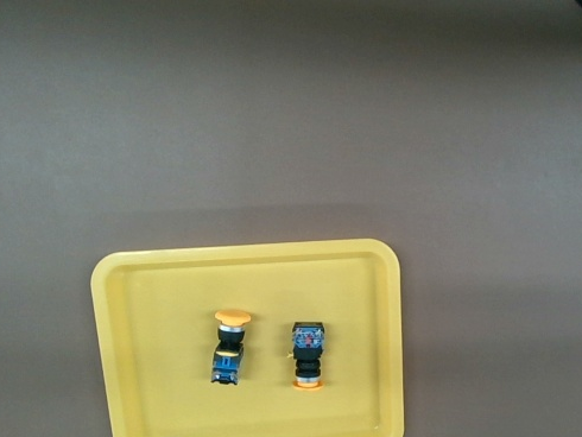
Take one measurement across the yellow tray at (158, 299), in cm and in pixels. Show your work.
Physical size ≈ 33.5 cm
Opposite edges: (102, 366), (401, 350)
Size in the image = √((401 - 102)² + (366 - 350)²) = 299 px
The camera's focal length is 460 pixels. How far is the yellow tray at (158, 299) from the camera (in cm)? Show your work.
Distance = focal length · physical size / size in the image = 460 · 33.5 / 299 = 51.5 cm
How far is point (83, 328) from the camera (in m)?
0.523
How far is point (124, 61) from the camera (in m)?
0.485
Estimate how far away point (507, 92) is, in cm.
52.7
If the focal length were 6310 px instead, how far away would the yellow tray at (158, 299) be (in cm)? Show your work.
Distance = focal length · physical size / size in the image = 6310 · 33.5 / 299 = 707.0 cm
